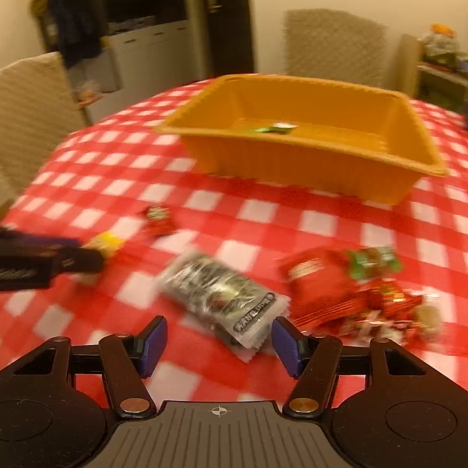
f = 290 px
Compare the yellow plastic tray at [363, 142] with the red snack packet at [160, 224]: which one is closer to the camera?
the red snack packet
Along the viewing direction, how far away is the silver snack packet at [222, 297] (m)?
~0.169 meters
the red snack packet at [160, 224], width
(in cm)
~2.3 centimeters
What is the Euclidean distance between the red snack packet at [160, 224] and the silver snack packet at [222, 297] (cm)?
~10.2 centimeters
